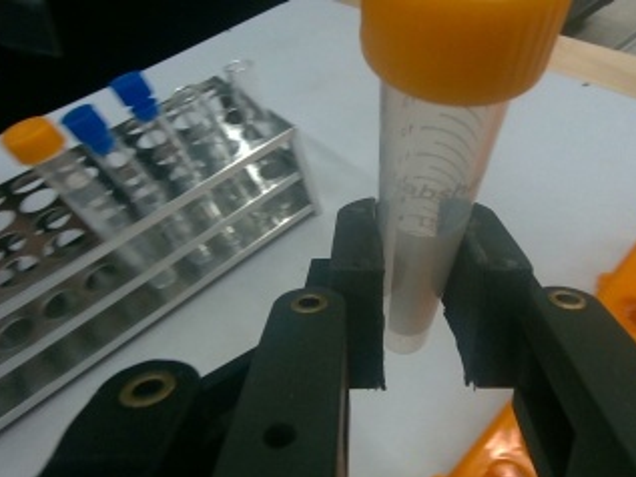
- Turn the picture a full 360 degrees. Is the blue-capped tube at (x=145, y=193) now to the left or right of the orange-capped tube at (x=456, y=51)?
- Left
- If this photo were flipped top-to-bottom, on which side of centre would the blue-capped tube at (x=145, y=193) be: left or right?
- Left
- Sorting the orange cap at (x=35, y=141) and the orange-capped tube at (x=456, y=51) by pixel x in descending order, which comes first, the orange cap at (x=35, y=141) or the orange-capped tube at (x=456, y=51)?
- The orange-capped tube
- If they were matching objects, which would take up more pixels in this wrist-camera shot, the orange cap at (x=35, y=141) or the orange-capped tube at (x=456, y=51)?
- The orange-capped tube
